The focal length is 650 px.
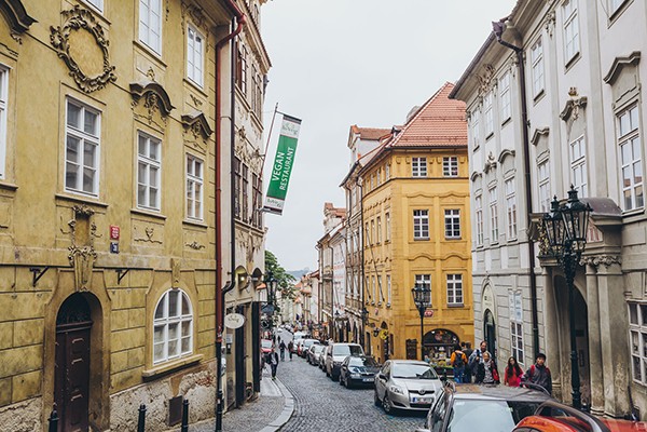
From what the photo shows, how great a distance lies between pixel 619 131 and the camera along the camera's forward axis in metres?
13.2

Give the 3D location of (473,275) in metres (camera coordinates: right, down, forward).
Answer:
(6.01, 2.39, 25.97)

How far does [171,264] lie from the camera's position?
14039mm

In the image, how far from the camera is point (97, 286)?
436 inches

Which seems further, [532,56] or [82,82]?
[532,56]

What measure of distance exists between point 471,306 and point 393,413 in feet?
72.7

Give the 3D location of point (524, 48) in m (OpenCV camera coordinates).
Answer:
(6.10, -5.09, 19.72)

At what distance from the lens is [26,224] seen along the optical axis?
915 cm

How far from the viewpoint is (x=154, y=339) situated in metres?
13.3

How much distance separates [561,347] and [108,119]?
42.1 ft

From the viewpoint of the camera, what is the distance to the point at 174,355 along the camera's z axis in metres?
14.2

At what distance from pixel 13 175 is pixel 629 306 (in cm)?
1146

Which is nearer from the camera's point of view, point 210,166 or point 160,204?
point 160,204

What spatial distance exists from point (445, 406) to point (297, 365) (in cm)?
3559

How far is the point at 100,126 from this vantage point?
1133 centimetres

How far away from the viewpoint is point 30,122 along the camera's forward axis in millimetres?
9289

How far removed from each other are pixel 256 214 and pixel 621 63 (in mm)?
13731

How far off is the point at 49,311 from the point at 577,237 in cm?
856

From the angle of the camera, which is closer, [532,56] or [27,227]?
[27,227]

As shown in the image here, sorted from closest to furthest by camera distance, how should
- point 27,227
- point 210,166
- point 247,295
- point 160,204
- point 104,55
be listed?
point 27,227
point 104,55
point 160,204
point 210,166
point 247,295

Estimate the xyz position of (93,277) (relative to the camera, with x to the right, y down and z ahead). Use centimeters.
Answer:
(-387, 102, 1091)

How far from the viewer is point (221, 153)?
56.4 ft

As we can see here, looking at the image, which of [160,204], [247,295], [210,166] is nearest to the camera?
[160,204]
